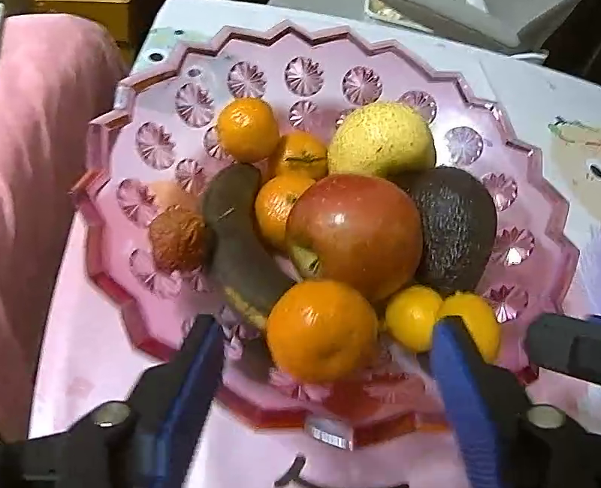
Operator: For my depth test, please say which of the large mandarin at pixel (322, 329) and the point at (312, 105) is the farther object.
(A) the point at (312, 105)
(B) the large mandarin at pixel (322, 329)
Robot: A
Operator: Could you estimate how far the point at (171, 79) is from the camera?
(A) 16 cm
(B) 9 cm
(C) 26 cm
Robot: C
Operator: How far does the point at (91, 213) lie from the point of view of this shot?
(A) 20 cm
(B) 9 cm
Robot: A
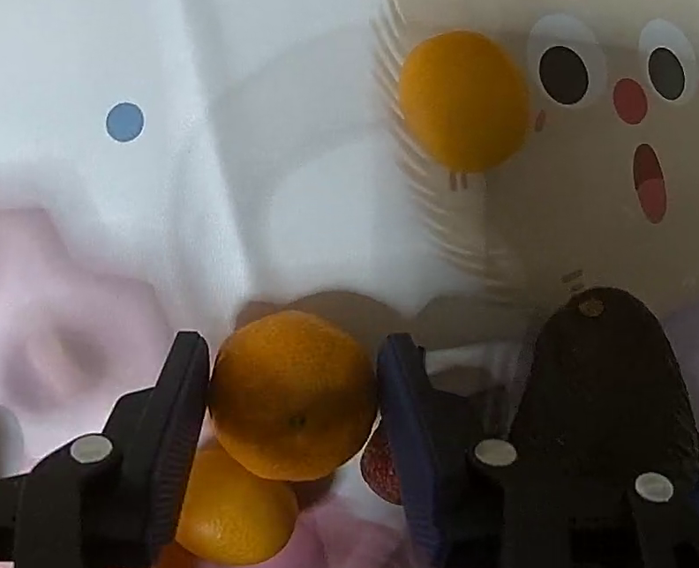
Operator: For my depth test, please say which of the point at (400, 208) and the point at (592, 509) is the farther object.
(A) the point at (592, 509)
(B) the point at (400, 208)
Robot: B
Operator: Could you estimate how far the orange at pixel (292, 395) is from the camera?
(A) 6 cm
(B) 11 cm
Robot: B
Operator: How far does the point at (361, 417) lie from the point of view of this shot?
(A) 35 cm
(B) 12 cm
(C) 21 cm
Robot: B
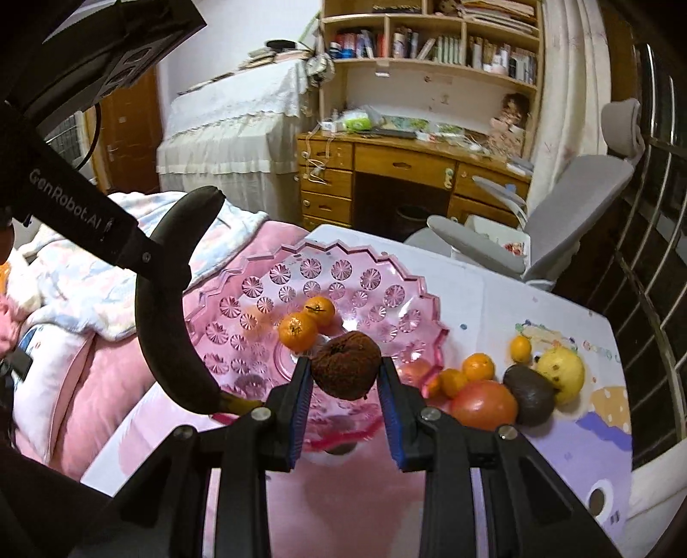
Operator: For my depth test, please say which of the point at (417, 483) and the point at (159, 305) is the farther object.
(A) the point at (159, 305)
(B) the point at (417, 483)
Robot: B
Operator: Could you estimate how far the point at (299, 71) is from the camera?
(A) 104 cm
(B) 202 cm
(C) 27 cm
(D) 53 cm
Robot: A
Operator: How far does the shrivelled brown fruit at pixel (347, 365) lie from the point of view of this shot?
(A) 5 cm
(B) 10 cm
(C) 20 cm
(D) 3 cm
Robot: B
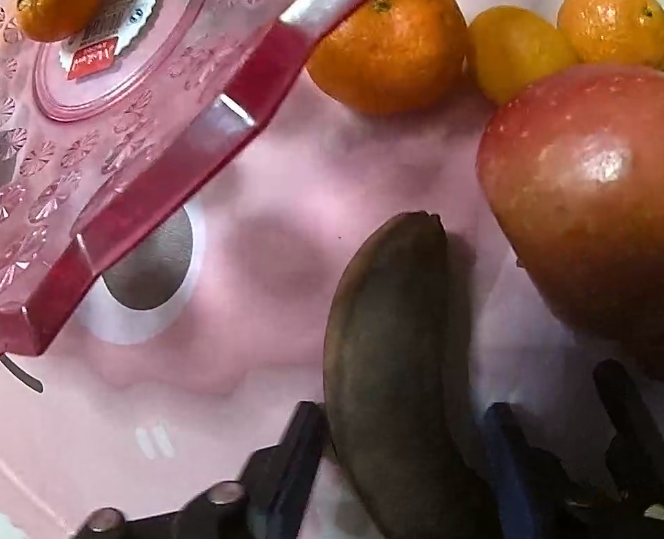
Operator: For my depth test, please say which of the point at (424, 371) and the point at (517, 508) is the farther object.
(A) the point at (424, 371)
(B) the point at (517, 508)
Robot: A
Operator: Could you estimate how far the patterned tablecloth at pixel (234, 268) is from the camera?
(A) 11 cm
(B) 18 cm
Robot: A
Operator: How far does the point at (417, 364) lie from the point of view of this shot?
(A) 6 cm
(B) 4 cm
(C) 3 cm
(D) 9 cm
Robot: D
